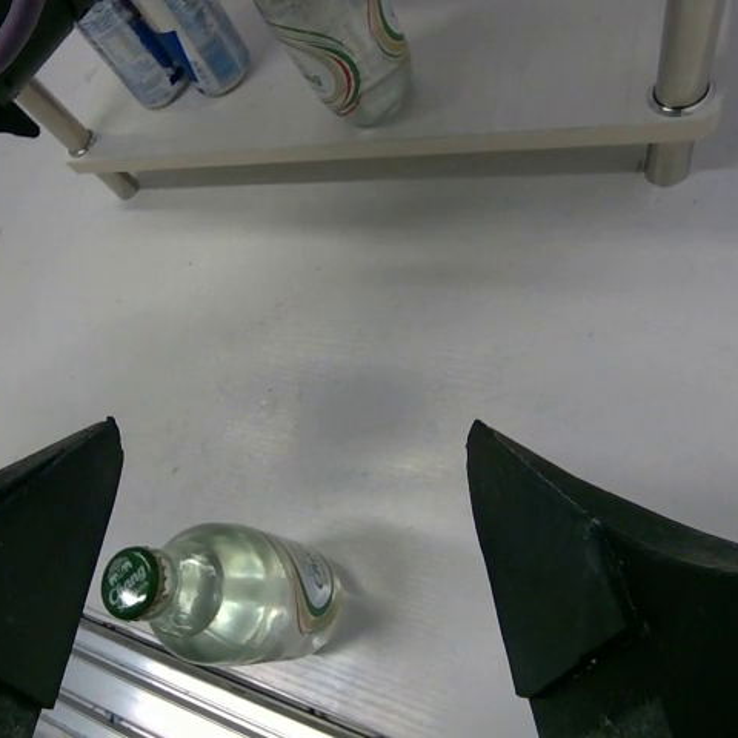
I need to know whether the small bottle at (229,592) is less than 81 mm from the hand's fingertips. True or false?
False.
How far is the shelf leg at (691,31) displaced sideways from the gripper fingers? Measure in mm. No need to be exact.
right 181
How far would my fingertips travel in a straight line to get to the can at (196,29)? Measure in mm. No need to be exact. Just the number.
389
